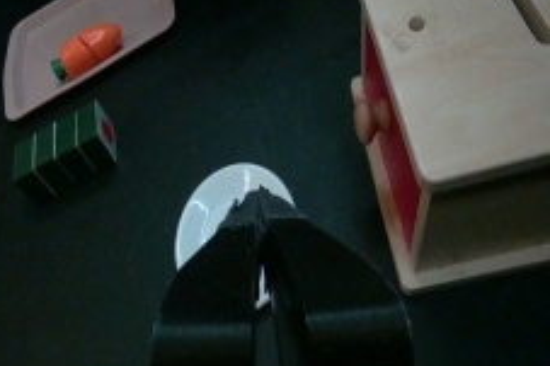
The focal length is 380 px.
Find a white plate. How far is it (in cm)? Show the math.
Position in the image: (207, 209)
Edges: (177, 231), (274, 176)
Span in the image = √((274 − 177)² + (231 − 176)²) = 112 px
True span ≈ 8.7 cm
Depth = focal length × true span ÷ span in the image = 380 × 8.7 ÷ 112 = 29.5 cm
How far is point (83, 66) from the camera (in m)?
0.431
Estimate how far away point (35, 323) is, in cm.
32.4
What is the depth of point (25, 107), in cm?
44.7
